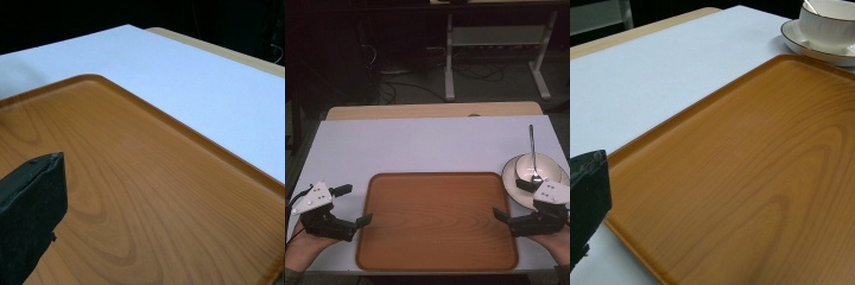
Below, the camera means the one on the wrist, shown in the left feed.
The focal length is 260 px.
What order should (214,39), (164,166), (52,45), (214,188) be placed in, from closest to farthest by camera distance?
1. (214,188)
2. (164,166)
3. (52,45)
4. (214,39)

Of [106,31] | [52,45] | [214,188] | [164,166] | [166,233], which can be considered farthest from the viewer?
[106,31]

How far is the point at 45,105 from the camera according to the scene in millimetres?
382

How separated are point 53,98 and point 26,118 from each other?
0.059 metres

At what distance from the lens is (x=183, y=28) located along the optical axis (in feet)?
4.771

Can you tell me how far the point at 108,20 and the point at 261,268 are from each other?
3.552 ft

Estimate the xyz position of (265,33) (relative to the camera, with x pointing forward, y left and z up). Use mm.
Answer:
(1464, -724, 640)

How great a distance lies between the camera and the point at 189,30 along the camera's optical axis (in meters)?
1.448

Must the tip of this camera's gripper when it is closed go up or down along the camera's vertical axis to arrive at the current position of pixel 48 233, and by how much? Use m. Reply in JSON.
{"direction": "down", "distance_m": 0.020}

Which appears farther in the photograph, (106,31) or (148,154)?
(106,31)

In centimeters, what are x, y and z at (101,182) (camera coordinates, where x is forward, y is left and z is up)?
(25.8, 4.0, -3.9)

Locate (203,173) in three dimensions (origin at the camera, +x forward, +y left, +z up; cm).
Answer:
(26.0, -6.3, -3.2)

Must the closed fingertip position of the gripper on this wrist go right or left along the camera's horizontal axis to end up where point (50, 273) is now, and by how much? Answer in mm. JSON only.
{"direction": "left", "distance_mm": 84}

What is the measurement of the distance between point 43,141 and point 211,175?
0.651ft

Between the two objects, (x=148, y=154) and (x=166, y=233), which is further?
(x=148, y=154)

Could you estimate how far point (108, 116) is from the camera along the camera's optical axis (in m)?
0.350

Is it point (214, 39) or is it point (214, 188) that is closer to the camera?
point (214, 188)

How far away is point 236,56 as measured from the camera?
1.828ft

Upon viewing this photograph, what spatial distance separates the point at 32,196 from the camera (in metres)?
0.069

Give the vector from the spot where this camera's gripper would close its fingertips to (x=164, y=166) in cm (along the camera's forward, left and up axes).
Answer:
(15.8, -0.6, -1.9)

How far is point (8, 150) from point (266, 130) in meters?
0.311

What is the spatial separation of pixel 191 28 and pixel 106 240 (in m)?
1.462

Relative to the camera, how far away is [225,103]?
0.370 metres

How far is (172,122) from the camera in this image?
1.055ft

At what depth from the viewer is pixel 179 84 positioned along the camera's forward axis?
42.1 cm

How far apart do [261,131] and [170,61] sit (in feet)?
0.818

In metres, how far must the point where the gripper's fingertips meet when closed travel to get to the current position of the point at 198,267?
0.117
